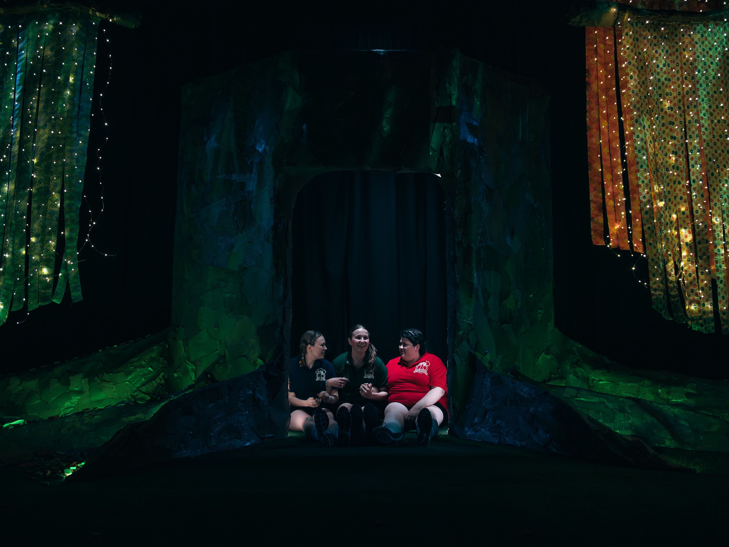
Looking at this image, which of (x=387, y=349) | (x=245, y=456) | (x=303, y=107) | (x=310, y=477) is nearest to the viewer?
(x=310, y=477)

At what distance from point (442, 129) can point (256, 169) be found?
4.49 feet

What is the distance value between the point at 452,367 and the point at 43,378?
289 cm

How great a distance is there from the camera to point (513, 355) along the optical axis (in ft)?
14.0

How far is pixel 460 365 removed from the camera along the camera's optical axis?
13.5ft

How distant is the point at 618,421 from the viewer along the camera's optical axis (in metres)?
3.83

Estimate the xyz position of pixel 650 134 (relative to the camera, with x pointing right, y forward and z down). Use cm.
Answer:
(210, 434, -102)

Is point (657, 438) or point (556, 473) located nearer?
point (556, 473)

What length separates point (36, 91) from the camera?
158 inches

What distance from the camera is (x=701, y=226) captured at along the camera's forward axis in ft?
13.9

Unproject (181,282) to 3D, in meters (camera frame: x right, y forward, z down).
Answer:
(-1.40, 4.39, 0.07)

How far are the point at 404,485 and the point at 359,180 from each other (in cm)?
366

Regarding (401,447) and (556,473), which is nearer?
(556,473)

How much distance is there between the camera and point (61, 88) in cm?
404

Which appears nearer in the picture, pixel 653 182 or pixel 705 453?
pixel 705 453

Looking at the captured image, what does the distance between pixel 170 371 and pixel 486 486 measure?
2671 millimetres

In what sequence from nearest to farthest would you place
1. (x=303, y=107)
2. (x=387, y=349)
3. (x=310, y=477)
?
(x=310, y=477) → (x=303, y=107) → (x=387, y=349)

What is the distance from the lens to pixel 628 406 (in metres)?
3.90

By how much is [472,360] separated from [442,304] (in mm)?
1526

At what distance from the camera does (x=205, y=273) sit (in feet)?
14.0

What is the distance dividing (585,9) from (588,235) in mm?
1947

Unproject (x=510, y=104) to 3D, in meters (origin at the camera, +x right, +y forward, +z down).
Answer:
(1.12, 4.51, -1.31)

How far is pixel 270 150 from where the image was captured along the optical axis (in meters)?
4.16
